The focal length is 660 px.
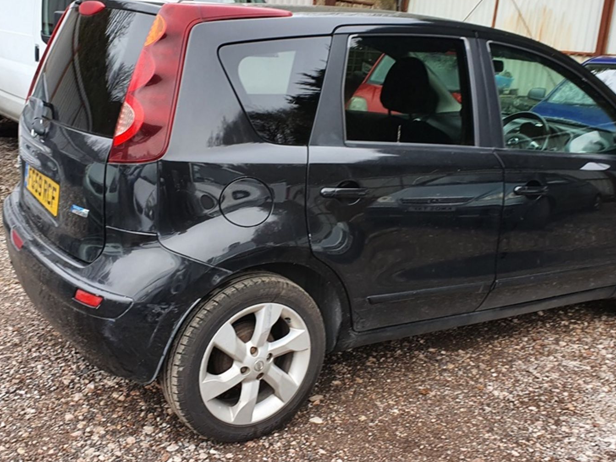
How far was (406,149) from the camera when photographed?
283 cm

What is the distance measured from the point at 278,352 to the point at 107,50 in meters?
1.39

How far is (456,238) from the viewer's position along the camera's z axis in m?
3.02

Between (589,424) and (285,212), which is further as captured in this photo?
(589,424)

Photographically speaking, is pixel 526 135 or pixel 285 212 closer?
pixel 285 212

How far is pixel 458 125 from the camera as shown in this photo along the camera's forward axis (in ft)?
9.89

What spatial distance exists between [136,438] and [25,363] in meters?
0.85

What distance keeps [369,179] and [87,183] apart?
43.7 inches

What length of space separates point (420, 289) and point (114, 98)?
1.56m

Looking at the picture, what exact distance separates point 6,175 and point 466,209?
5.07m

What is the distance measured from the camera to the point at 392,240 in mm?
2827

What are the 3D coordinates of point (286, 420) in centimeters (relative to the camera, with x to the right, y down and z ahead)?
(-9, 79, 280)

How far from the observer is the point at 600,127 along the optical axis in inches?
141

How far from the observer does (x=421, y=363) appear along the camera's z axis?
11.4 feet

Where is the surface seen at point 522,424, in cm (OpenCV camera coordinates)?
(96, 86, 300)

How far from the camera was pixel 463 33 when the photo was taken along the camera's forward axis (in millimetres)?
3035

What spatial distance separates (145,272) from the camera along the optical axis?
7.72 feet

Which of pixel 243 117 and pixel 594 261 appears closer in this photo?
pixel 243 117

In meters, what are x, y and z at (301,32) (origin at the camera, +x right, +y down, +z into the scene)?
(-0.02, -0.80, 2.60)

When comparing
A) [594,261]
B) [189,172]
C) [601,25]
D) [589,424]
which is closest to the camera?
[189,172]

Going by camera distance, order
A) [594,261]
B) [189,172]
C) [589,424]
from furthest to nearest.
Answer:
[594,261] > [589,424] > [189,172]

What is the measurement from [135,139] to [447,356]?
208 cm

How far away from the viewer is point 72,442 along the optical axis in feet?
8.65
